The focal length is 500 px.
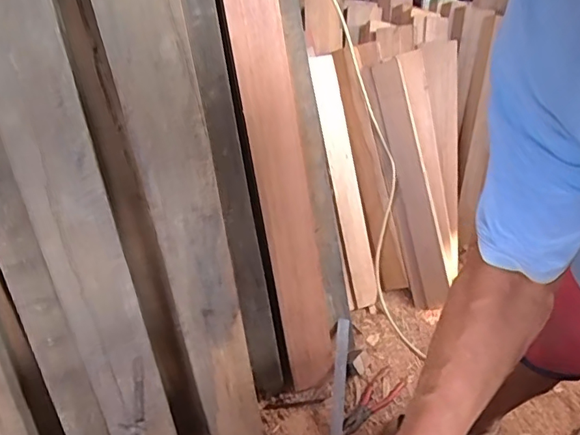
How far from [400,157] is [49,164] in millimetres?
883

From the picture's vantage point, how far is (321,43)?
1.39m

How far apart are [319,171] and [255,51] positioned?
311mm

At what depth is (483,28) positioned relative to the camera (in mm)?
1420

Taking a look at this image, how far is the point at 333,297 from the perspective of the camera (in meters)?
1.20

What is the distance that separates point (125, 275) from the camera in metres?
0.81

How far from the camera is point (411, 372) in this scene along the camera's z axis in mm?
1244

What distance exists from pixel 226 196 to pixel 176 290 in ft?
0.60

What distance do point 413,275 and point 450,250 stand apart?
0.14 metres

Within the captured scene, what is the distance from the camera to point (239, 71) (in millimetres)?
961

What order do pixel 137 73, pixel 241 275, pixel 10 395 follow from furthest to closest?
pixel 241 275 → pixel 10 395 → pixel 137 73

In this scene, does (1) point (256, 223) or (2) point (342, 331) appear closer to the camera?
(1) point (256, 223)

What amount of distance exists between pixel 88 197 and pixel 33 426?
1.422 ft

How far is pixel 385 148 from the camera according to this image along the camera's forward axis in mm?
1359

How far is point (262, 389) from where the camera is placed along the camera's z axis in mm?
1181

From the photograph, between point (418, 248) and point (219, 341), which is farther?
point (418, 248)

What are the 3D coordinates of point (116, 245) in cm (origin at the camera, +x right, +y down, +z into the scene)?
(-27.1, 4.4, 78.6)

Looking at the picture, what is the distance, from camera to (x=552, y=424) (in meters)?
1.17

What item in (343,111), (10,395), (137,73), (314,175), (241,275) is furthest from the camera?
(343,111)

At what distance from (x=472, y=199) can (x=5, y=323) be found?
1.23 m

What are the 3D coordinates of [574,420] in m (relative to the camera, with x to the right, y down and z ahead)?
(0.665, 0.474, 1.174)

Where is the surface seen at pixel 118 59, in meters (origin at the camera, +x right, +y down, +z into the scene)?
(-0.231, -0.212, 0.675)

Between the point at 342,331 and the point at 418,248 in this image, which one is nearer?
the point at 342,331
